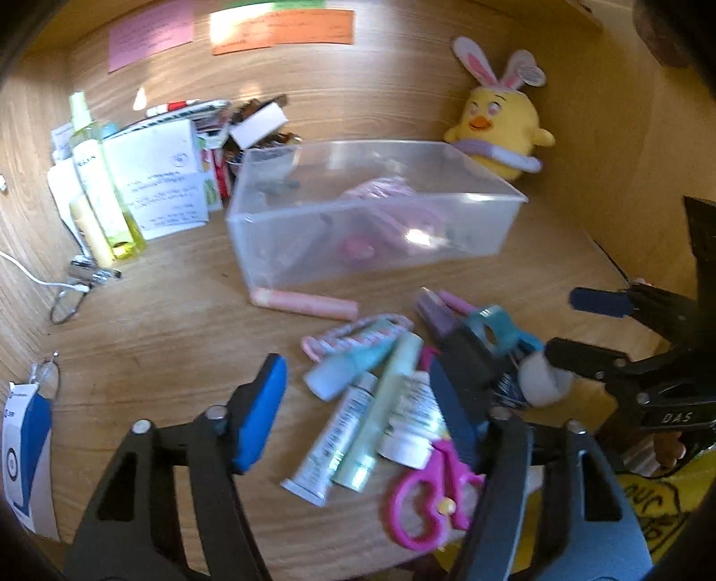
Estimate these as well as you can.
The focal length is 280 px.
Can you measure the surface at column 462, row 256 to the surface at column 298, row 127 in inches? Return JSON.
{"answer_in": 12.6}
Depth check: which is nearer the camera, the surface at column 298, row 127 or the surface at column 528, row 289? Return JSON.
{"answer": "surface at column 528, row 289"}
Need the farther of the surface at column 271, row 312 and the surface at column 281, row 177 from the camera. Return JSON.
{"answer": "surface at column 281, row 177"}
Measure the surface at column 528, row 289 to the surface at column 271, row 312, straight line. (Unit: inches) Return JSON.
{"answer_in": 9.3}
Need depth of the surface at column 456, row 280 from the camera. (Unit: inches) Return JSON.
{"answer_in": 9.4}
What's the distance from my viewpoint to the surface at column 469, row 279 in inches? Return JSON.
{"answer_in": 9.5}
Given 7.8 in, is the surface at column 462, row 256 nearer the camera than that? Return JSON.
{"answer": false}
